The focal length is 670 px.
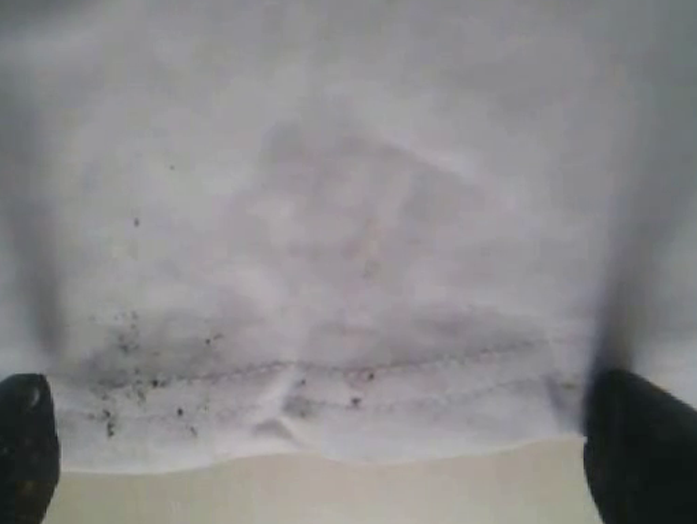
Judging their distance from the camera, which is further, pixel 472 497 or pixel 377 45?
pixel 472 497

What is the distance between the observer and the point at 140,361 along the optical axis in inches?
5.01

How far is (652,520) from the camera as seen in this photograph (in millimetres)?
104

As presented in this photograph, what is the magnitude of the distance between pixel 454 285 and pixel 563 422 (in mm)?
35

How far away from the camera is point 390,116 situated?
0.367 ft

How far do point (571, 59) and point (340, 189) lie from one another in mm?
42

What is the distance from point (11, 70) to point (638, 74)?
102 millimetres

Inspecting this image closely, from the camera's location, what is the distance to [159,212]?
0.386ft

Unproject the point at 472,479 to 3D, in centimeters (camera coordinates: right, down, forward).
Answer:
(2.4, 4.3, 13.6)

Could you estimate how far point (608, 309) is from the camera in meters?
0.123

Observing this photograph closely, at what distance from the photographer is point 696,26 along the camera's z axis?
0.107 meters

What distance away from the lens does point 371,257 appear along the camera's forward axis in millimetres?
120

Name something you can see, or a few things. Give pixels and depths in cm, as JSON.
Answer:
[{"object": "hem", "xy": [321, 398], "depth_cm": 13.0}]

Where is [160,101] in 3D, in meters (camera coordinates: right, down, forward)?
(-0.031, -0.027, 0.111)

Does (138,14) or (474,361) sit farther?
(474,361)

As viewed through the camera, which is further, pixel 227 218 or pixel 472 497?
pixel 472 497

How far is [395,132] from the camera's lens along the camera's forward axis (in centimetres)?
11.3

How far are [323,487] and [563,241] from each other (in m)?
0.067
